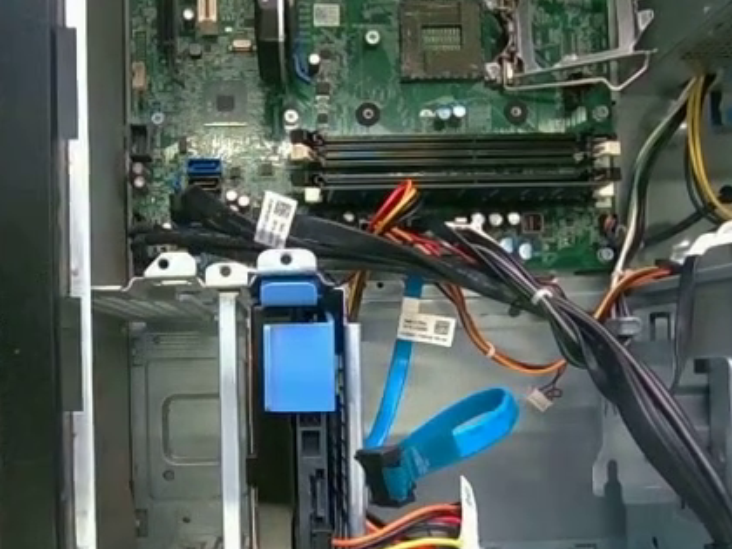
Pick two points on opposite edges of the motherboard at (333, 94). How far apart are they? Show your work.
True size ≈ 24.2 cm
Edges: (131, 92), (612, 97)
Size in the image = √((612 − 131)² + (97 − 92)²) = 481 px
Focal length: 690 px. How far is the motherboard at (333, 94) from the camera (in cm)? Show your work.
Distance = focal length × true size / size in the image = 690 × 24.2 / 481 = 34.7 cm
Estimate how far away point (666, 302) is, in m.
0.301
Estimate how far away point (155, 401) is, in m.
0.357
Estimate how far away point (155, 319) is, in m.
0.346
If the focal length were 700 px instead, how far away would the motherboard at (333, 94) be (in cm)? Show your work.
Distance = focal length × true size / size in the image = 700 × 24.2 / 481 = 35.2 cm
